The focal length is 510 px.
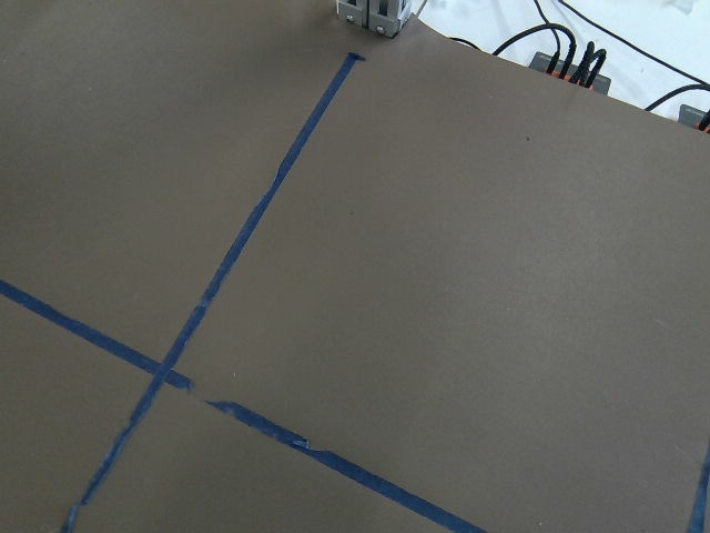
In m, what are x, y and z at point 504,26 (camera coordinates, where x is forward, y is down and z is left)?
(0.640, -0.298, -0.184)

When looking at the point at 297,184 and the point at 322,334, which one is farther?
the point at 297,184

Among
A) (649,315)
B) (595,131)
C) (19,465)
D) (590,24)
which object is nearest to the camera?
(19,465)

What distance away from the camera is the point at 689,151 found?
1.519 ft

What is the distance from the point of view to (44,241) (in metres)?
0.43

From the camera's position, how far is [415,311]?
41.2 centimetres

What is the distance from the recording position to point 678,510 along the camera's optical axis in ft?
1.18

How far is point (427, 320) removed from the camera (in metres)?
0.41

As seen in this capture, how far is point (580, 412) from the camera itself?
0.38 metres

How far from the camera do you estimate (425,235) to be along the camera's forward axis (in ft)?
1.43

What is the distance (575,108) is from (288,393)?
1.198ft

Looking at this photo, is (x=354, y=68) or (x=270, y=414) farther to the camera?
(x=354, y=68)

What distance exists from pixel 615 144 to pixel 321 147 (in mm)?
267

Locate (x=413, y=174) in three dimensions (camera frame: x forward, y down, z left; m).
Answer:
(0.456, -0.080, -0.051)

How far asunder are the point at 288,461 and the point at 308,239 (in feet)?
0.58

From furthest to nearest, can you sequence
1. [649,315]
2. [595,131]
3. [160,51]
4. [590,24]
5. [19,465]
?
[590,24], [160,51], [595,131], [649,315], [19,465]

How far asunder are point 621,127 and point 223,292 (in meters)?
0.39

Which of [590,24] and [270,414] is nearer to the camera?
[270,414]

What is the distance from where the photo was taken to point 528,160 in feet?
1.51

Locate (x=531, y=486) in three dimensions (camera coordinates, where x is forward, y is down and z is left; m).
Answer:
(0.366, 0.159, -0.125)

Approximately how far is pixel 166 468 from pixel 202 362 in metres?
0.08

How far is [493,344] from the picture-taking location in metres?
0.40

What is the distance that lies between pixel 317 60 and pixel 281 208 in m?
0.16
